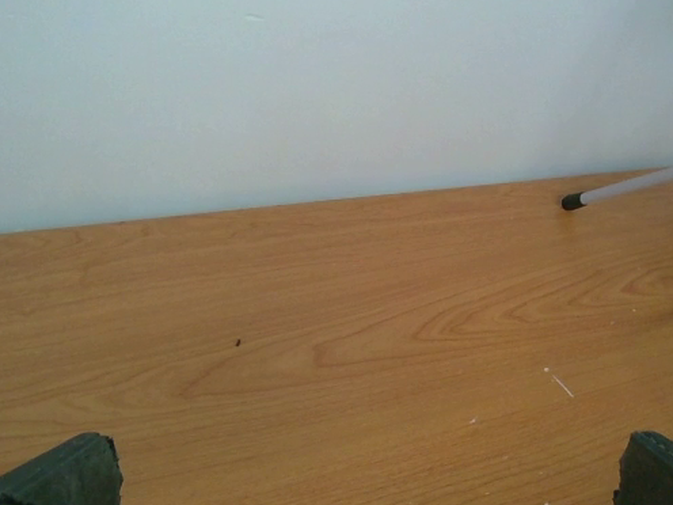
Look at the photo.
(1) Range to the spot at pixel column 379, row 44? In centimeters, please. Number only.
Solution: 48.7
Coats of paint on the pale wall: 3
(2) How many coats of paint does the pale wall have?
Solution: The pale wall has 3 coats of paint.
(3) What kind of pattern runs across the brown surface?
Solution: It has a wood-grain pattern with long streaks and curved, pointed loops.
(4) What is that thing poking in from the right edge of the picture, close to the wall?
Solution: It is a thin, pale grey rod with a black tip.
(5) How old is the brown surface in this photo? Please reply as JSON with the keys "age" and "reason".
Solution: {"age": null, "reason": "The photo can't show how old the surface is."}
